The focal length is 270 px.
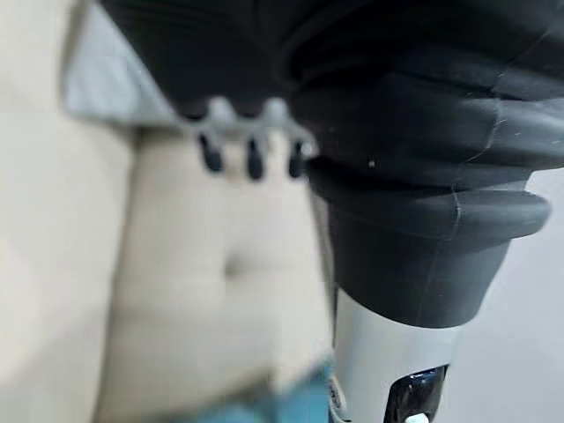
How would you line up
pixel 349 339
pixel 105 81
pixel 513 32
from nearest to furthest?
pixel 513 32, pixel 349 339, pixel 105 81

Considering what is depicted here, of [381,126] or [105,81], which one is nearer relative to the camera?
[381,126]

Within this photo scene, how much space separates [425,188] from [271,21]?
0.170 ft

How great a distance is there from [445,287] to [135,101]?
535 mm

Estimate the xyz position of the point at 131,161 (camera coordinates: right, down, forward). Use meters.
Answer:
(-0.320, -0.135, 0.567)

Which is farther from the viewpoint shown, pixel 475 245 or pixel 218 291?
pixel 218 291

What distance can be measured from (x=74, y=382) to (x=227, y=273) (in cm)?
26.4

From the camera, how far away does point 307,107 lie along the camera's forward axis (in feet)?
0.24

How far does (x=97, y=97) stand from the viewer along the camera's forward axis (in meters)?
0.43

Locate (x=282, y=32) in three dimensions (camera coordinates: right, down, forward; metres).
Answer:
(-0.001, -0.043, 0.061)

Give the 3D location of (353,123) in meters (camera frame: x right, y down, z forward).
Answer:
(0.015, -0.024, 0.065)

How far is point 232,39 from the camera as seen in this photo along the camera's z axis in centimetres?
7.0

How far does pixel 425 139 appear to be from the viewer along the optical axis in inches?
2.37

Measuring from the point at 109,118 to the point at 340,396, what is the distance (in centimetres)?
54.5

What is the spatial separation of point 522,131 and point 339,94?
0.04 m

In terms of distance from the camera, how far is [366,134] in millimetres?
65

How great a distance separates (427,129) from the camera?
59 mm

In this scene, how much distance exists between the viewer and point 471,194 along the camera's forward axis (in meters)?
0.07

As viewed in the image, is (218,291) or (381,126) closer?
(381,126)

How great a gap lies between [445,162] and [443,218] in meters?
0.01

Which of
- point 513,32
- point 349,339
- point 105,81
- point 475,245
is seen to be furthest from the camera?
point 105,81

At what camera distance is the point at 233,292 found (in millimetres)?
507

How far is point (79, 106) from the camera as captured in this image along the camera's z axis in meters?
0.42
